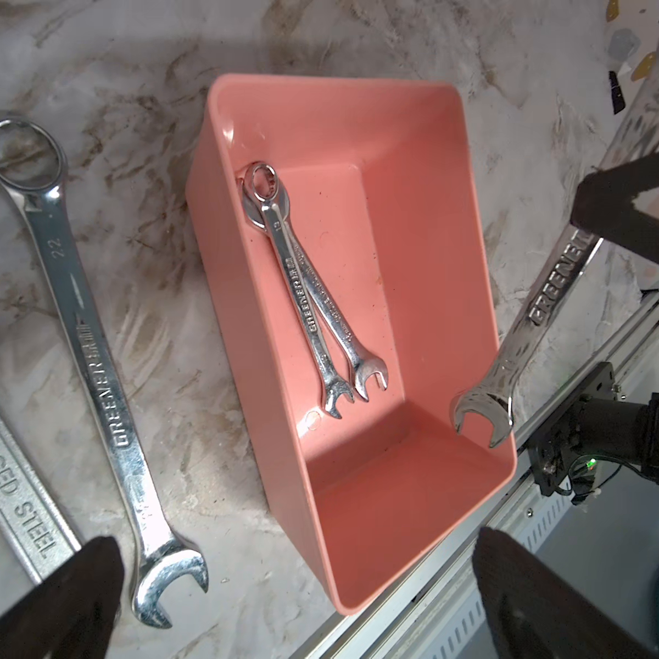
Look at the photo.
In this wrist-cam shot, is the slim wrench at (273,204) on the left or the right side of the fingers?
left
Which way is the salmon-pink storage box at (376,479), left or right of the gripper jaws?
right
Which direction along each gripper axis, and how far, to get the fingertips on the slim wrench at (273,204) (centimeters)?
left by 1.6; up by 5.5; forward by 18.0
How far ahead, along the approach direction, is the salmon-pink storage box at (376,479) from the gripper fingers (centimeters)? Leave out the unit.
13.6
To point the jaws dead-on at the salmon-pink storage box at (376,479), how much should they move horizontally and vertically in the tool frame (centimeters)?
right by 5.7; down by 11.8
